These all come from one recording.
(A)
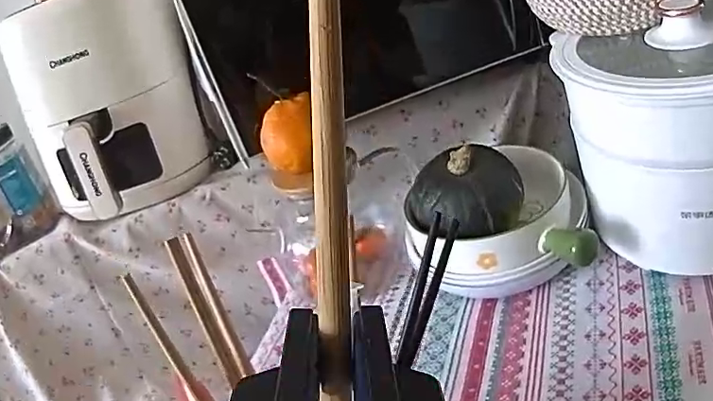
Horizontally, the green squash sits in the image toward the right.
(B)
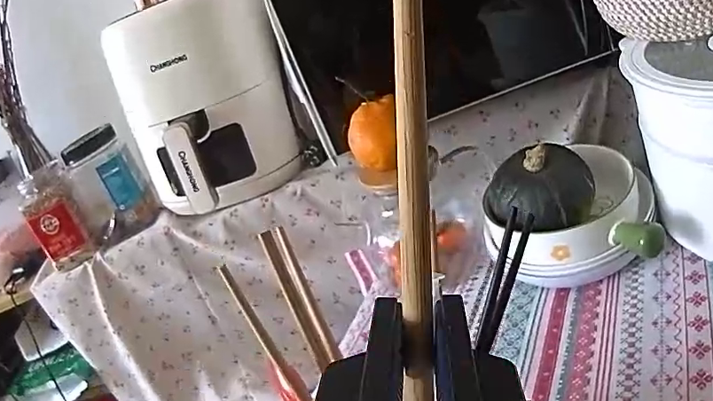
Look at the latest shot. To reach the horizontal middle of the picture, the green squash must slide left.
